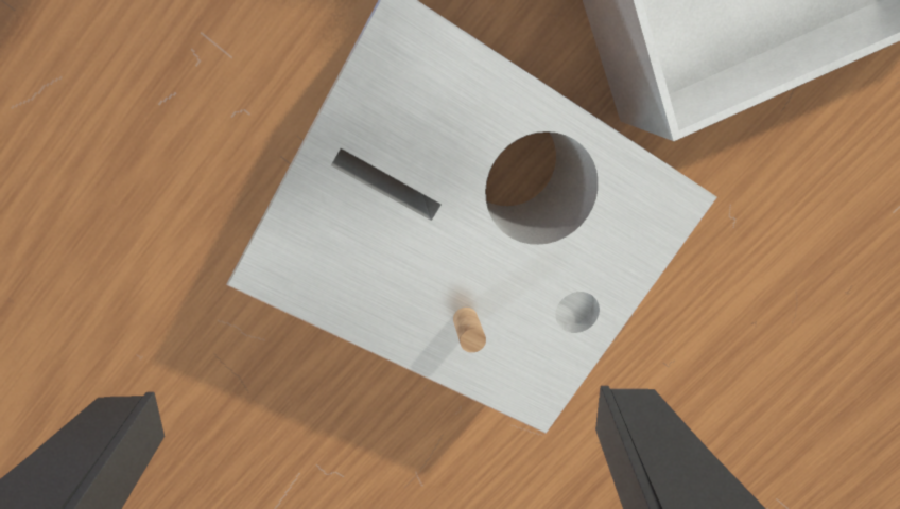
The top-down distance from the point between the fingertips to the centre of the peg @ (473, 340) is 3.1 cm.
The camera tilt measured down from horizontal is 69 degrees.
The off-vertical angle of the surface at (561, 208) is 0 degrees.
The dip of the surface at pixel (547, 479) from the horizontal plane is 0 degrees.
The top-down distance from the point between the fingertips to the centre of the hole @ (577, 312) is 6.0 cm.
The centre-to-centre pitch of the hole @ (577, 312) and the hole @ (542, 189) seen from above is 3.8 cm.
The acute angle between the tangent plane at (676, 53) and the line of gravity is 90 degrees.
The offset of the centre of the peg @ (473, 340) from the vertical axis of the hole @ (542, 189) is 4.1 cm.
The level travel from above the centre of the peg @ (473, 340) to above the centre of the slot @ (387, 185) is 4.4 cm.
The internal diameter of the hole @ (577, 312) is 1.3 cm.
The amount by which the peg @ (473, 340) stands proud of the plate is 1.3 cm.
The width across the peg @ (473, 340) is 0.7 cm.
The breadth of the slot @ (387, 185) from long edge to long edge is 0.5 cm.
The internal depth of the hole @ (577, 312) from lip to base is 0.6 cm.
